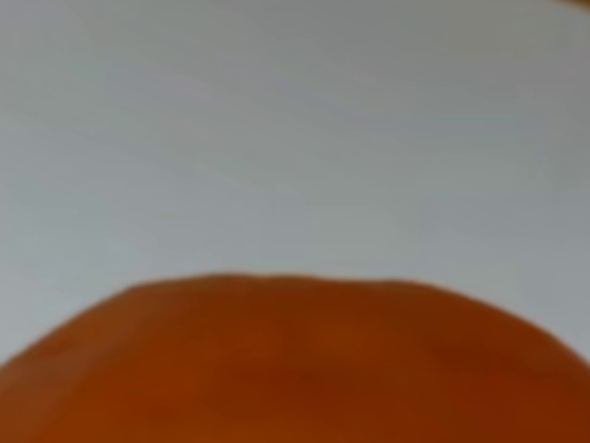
What's the z-distance of the spot at pixel x=345, y=16 from the camera?
(A) 24.5 centimetres
(B) 49.0 centimetres
Answer: A
Quick one: depth of the spot at pixel x=97, y=48?
(A) 84.0 centimetres
(B) 24.2 centimetres
(C) 45.1 centimetres
(D) 13.0 centimetres
Answer: B
Looking at this photo, what's the depth of the spot at pixel x=304, y=116?
(A) 24.9 centimetres
(B) 13.7 centimetres
(C) 45.3 centimetres
Answer: A
How far is the spot at pixel x=586, y=240 from me, looking through this camera?
(A) 243.3 centimetres
(B) 25.9 centimetres
(C) 115.3 centimetres
(D) 54.7 centimetres
Answer: B
Can you tell if the spot at pixel x=291, y=69 is more than 10 centimetres away from the camera?
(A) Yes
(B) No
Answer: A
How long would a straight line from the spot at pixel x=97, y=48 to the spot at pixel x=544, y=54 be?
(A) 4.9 centimetres
(B) 8.5 centimetres
Answer: B
Find out if the spot at pixel x=28, y=50 is farther than 10 centimetres from the camera
(A) Yes
(B) No
Answer: A
i need the depth for the spot at pixel x=544, y=54
(A) 6.7 centimetres
(B) 12.9 centimetres
(C) 48.5 centimetres
(D) 25.1 centimetres
Answer: D
